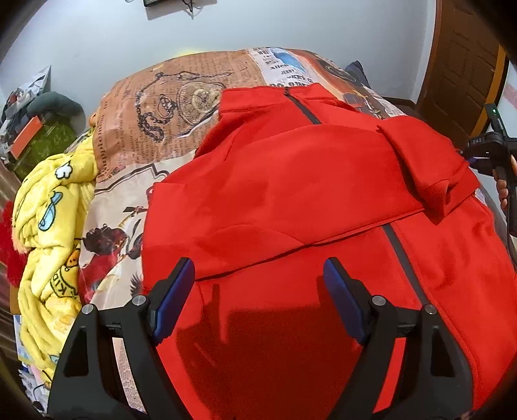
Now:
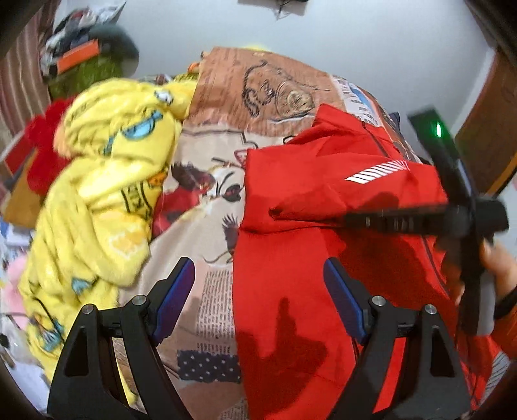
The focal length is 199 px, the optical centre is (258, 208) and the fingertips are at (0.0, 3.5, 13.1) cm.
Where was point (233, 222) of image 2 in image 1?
[139, 281]
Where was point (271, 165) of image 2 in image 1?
[171, 197]
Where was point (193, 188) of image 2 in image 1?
[111, 249]
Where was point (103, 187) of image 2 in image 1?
[41, 280]
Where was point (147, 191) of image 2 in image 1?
[65, 274]
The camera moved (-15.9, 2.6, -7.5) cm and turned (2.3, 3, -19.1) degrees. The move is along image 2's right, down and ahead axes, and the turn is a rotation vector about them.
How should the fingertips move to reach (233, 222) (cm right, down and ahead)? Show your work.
Match in image 1: (139, 281)
Lens distortion: too large to triangulate
Depth by eye ≈ 27.7 cm
Right of the camera = (x - centre x) * depth / focal length = (233 - 258) * 27.7 / 199 = -3.5 cm
Down from the camera = (y - centre y) * depth / focal length = (222 - 208) * 27.7 / 199 = 1.9 cm
From the fingertips = (right, down, depth) - fingertips = (-3.5, 1.9, 27.7) - (0.0, 3.5, 13.1) = (-3.5, -1.6, 14.6) cm
Would closing now pinch that exact spot? no
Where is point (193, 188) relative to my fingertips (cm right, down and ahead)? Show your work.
Match in image 1: (111, 249)
Lens distortion: too large to triangulate
Depth by eye ≈ 31.8 cm
Right of the camera ≈ -11.0 cm
Down from the camera ≈ -3.3 cm
From the fingertips = (right, down, depth) - fingertips = (-11.0, -3.3, 31.8) - (0.0, 3.5, 13.1) = (-11.0, -6.8, 18.7) cm
Would closing now pinch that exact spot? no
